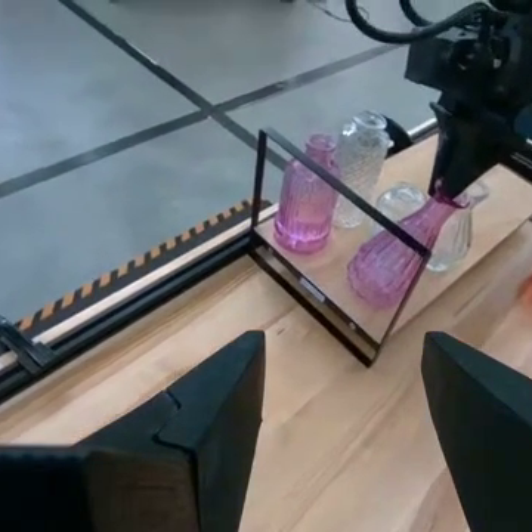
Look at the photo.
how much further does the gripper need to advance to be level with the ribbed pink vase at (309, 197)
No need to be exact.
0.39 metres
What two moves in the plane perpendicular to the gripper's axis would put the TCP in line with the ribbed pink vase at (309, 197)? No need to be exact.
left by 0.01 metres, down by 0.04 metres
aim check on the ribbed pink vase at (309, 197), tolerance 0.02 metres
no
